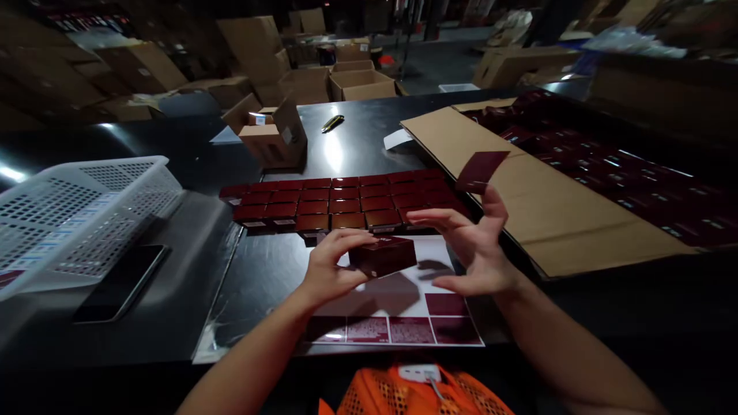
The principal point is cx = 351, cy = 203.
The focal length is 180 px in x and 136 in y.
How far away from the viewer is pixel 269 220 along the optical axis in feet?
1.200

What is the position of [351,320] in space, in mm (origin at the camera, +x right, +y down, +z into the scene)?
(0, 233, 273)

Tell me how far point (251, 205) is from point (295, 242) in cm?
14.0

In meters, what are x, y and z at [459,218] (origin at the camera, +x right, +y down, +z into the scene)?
(0.122, 0.023, 0.206)

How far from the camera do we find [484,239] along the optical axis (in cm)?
18.2

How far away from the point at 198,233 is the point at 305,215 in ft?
1.330

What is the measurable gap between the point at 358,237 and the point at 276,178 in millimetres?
422

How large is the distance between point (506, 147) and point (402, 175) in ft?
0.819

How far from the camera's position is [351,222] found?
0.337 meters

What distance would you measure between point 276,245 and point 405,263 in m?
0.272

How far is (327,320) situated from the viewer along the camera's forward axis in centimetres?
27.4

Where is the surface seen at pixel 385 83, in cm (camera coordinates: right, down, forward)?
(30.7, -143.6, 163.4)

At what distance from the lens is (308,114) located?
2.701ft

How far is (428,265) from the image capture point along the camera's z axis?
0.324m

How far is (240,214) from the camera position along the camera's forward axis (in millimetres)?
372

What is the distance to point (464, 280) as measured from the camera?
0.163 metres

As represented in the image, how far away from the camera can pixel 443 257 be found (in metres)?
0.336
